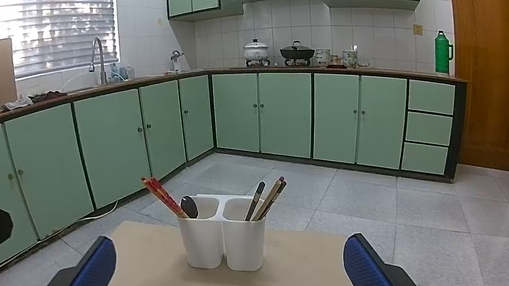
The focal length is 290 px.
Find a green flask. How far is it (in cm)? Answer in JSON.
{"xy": [443, 48], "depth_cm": 157.7}
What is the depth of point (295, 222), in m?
1.520
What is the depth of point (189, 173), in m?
2.309
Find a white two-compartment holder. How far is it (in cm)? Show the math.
Pixel: (220, 232)
Edge pixels: (180, 231), (264, 233)
Span in pixels = √((264 − 180)² + (233 − 231)²) = 84 px
True span ≈ 14.3 cm
Depth = focal length × true span / span in pixels = 290 × 14.3 / 84 = 49.4 cm
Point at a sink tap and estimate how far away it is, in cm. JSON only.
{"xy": [91, 69], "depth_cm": 177.4}
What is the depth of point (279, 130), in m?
2.348
